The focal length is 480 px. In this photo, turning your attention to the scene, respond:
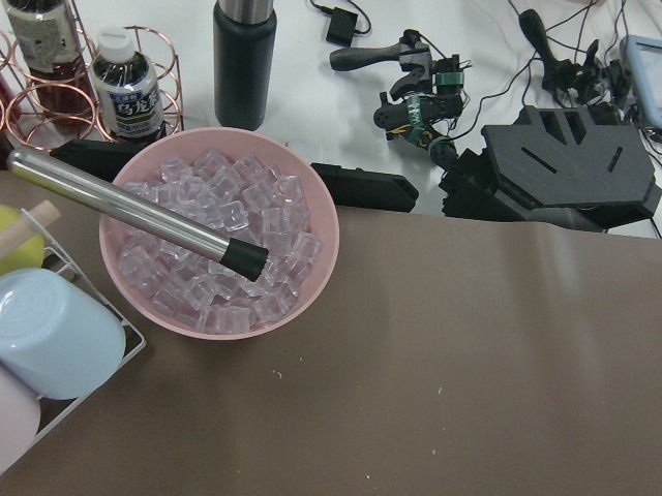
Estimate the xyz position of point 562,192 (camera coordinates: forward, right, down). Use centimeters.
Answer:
(60.5, 29.0, -7.3)

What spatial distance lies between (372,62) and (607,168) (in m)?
0.364

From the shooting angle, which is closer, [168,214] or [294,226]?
[168,214]

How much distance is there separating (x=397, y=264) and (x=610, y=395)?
0.914ft

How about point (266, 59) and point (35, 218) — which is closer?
point (35, 218)

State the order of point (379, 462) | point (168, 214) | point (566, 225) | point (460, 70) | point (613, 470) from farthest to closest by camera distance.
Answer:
point (566, 225)
point (460, 70)
point (613, 470)
point (379, 462)
point (168, 214)

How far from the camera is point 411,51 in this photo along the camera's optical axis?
2.291 ft

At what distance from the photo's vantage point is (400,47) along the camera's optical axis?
27.78 inches

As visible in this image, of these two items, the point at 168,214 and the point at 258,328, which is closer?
the point at 168,214

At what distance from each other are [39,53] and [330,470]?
0.513 m

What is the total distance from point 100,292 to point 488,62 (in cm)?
73.7

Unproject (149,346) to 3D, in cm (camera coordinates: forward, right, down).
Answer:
(45.2, -17.1, 9.0)

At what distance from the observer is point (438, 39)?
2.779ft

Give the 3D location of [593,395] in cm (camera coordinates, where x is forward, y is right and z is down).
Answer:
(53.0, 28.9, 16.0)

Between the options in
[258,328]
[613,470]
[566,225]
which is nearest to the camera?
[258,328]

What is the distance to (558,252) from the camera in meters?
0.592

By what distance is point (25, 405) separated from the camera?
32.0cm

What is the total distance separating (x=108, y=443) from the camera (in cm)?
41.4

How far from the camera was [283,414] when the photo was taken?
454mm

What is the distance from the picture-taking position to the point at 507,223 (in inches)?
23.25

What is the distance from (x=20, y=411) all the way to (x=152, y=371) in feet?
0.449

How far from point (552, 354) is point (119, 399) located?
1.478ft

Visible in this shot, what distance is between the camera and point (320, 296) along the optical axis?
507mm
